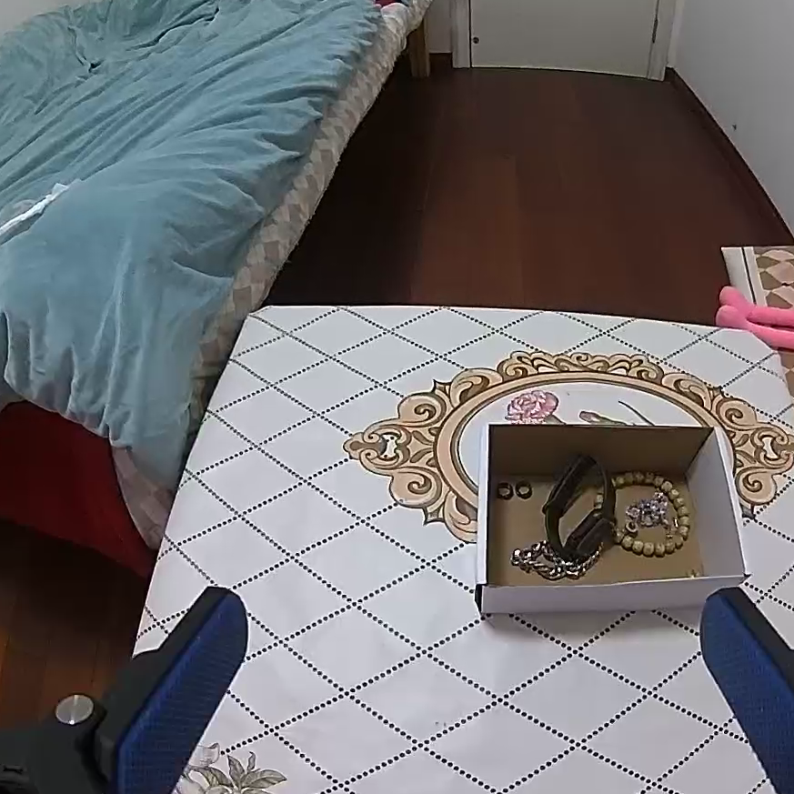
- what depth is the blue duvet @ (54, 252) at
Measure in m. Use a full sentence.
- From where the picture was taken, the blue duvet @ (54, 252) is about 0.391 m away.
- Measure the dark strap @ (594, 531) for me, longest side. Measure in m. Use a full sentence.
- The estimate for the length of the dark strap @ (594, 531) is 0.080 m.
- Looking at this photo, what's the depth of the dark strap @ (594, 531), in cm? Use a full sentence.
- The distance from the camera to the dark strap @ (594, 531) is 38.7 cm.
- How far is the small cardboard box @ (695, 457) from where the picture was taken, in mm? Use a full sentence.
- The z-distance from the camera to the small cardboard box @ (695, 457) is 423 mm.
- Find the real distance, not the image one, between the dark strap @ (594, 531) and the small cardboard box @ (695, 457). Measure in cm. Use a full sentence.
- The distance of the dark strap @ (594, 531) from the small cardboard box @ (695, 457) is about 11.1 cm.
